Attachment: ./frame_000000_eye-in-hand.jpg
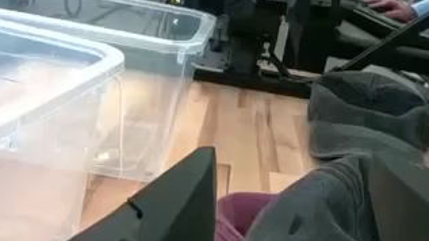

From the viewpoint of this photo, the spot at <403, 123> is 53.4 centimeters away.
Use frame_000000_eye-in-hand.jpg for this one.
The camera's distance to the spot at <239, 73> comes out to 72.6 centimeters.
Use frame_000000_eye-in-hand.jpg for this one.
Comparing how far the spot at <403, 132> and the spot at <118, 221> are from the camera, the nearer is the spot at <118, 221>.
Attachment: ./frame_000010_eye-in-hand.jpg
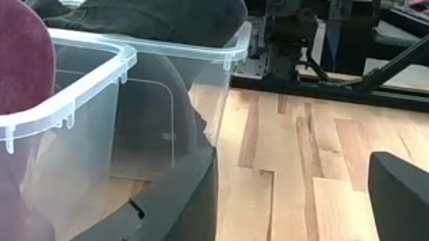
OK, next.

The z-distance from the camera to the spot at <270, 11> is 57.4 centimeters.
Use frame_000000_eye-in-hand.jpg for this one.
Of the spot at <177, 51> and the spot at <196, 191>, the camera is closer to the spot at <196, 191>.
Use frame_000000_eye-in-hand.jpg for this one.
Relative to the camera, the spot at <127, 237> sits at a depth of 6.5 centimeters.
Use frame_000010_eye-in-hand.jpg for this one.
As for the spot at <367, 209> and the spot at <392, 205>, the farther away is the spot at <367, 209>.
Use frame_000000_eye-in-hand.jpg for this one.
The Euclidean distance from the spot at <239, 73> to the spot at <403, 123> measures 28.7 centimeters.
